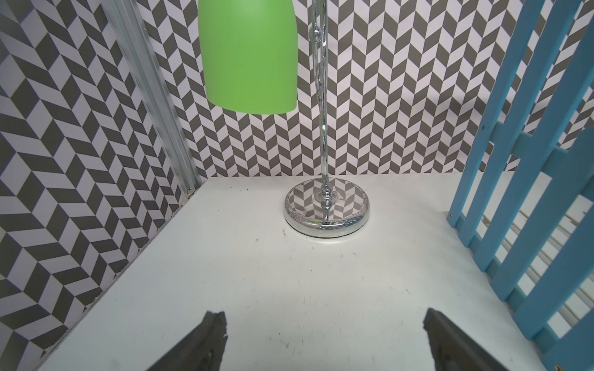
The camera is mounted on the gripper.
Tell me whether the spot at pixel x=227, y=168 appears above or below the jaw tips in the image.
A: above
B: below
A: above
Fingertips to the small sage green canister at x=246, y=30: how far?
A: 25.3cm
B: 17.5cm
B: 17.5cm
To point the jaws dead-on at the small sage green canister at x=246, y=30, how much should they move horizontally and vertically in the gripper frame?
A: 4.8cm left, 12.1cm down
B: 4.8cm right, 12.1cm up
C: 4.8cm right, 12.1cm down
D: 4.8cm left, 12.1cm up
D: 4.8cm left, 12.1cm up
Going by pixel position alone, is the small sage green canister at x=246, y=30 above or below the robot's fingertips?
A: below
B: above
B: above
